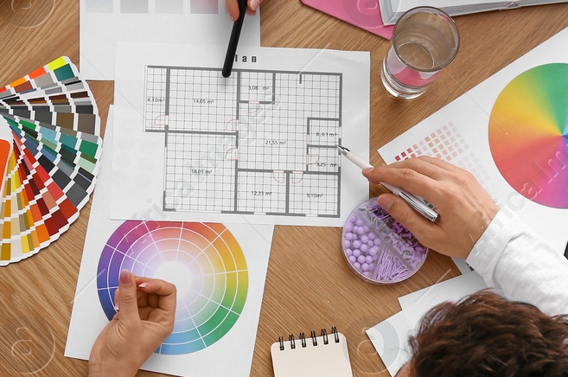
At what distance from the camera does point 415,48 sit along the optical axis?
1.28 meters

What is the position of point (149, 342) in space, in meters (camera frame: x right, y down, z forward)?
(-0.18, 0.20, 1.15)

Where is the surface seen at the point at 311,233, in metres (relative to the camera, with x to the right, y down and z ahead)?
(0.04, 0.06, 1.25)

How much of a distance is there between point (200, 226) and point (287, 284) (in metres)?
0.15

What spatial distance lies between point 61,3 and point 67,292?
1.38ft

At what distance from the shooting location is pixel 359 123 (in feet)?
4.21

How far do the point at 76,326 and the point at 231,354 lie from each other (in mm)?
214

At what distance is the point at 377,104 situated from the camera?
4.23ft

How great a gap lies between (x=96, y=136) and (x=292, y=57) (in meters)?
0.31

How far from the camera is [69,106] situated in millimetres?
1220

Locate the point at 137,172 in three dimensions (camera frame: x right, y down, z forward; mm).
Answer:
(-208, -23, 1223)

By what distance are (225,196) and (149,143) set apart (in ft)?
0.43

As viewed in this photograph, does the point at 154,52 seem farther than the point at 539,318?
Yes

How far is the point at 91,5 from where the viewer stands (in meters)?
1.26

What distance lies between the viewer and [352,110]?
1284 mm

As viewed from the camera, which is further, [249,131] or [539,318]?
[249,131]

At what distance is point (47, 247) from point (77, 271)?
5 cm

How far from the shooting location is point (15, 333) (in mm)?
1163

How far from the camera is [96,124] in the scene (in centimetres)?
122

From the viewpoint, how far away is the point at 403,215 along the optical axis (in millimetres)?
1237

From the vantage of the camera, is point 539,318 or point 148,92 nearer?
point 539,318
